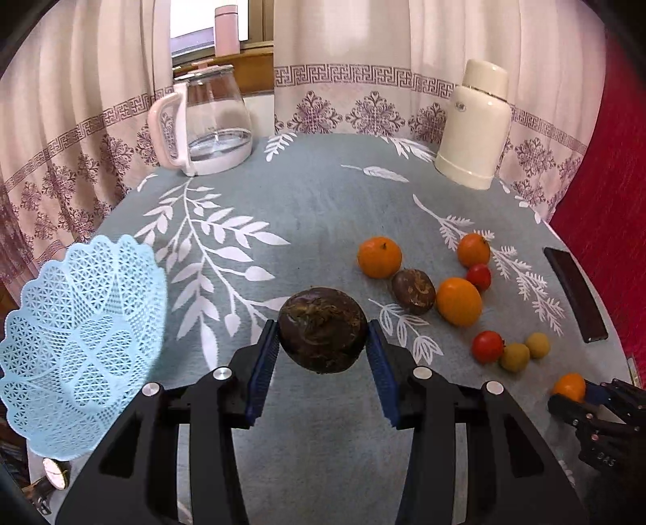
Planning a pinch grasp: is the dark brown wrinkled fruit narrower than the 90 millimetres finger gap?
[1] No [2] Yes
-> 2
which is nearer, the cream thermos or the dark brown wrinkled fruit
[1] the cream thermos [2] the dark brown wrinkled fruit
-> 2
